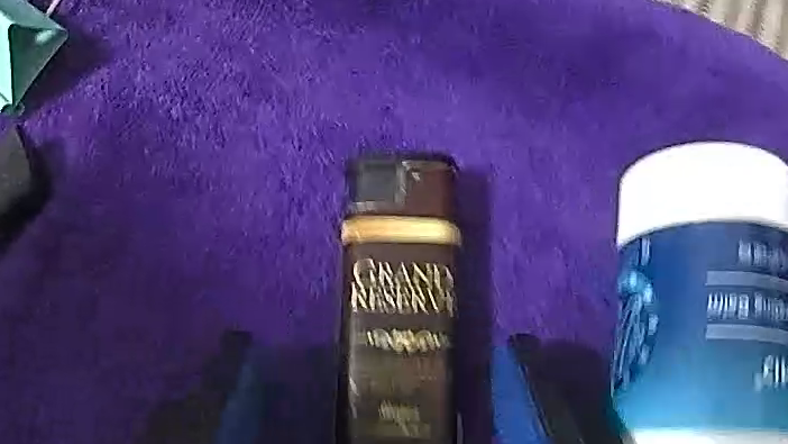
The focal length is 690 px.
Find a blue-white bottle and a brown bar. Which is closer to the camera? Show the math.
Blue-white bottle: pixel (709, 311), depth ≈ 9.6 cm
Brown bar: pixel (401, 356), depth ≈ 11.9 cm
Depths: 9.6 < 11.9
Closer to the camera: blue-white bottle
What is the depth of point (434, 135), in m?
0.147
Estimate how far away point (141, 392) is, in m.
0.128
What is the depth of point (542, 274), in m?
0.133
